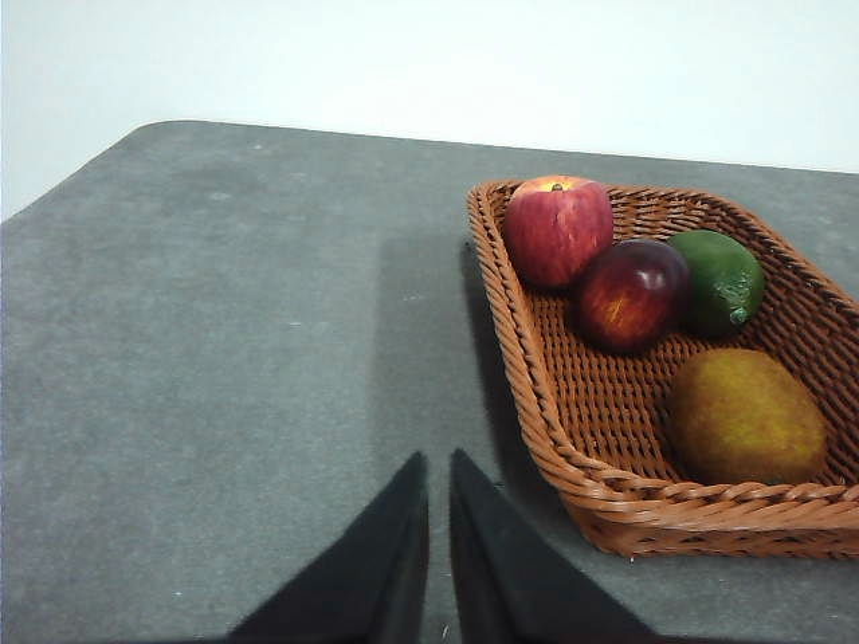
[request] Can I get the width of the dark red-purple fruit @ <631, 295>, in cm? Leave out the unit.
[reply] 6.7
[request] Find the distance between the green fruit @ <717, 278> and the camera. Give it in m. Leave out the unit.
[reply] 0.344
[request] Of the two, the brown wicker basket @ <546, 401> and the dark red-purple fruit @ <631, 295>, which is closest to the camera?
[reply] brown wicker basket
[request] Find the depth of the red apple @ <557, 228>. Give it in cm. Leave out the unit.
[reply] 36.4
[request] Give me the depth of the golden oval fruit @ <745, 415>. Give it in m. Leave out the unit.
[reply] 0.248
